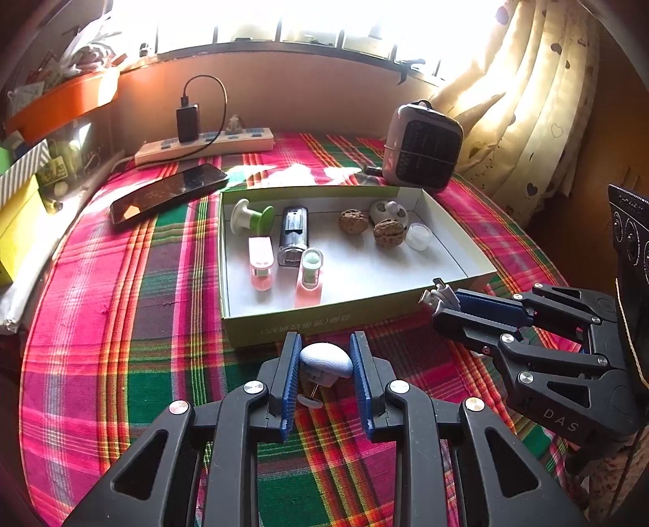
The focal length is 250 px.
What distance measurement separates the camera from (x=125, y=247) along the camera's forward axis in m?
0.196

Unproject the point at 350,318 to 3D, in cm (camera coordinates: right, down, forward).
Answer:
(1.7, 2.9, 16.6)

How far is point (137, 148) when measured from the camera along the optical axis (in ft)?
1.338

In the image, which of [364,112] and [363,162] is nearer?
[363,162]

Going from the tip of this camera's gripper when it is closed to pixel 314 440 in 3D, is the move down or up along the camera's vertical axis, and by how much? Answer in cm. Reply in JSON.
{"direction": "down", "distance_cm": 6.2}

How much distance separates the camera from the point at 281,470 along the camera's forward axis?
108 millimetres

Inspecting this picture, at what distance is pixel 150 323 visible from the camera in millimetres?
153

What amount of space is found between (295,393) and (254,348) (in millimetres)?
77

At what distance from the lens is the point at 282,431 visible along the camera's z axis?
65mm

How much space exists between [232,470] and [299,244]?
0.172 m

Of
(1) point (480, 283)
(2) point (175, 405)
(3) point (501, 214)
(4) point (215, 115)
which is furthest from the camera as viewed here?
(4) point (215, 115)

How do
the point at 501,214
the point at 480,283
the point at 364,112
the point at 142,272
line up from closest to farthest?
the point at 142,272 < the point at 480,283 < the point at 501,214 < the point at 364,112

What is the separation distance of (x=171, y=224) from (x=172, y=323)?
0.408ft

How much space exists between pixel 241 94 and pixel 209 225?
39.3cm

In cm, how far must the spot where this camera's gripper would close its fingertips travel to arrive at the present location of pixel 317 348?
2.6

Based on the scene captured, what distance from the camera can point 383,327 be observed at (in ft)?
0.606

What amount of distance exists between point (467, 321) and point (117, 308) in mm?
252

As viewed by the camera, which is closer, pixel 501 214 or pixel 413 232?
pixel 413 232

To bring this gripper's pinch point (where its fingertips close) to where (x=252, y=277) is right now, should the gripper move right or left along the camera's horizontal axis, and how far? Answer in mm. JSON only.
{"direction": "left", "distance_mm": 53}

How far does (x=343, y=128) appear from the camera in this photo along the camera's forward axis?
53.4 cm

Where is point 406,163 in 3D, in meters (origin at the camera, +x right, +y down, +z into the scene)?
(0.118, -0.161, 0.320)

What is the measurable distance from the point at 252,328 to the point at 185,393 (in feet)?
0.210

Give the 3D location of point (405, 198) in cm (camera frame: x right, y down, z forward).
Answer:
(10.2, -9.7, 29.1)

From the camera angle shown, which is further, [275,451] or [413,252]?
[413,252]

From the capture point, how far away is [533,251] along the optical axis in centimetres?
32.7

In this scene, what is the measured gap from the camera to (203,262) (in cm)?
20.1

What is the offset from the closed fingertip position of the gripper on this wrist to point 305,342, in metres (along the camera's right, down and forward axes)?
(-0.013, 0.011, 0.037)
